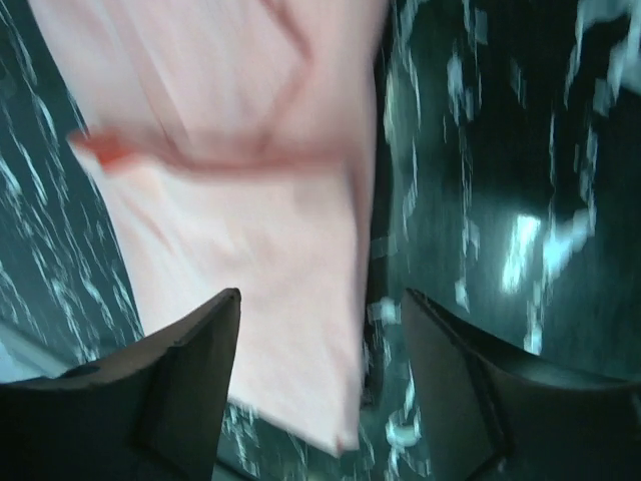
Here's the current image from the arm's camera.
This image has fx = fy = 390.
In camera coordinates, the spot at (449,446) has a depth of 9.5 cm.
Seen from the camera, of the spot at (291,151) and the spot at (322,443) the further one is the spot at (322,443).
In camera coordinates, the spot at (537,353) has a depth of 19.7 cm.
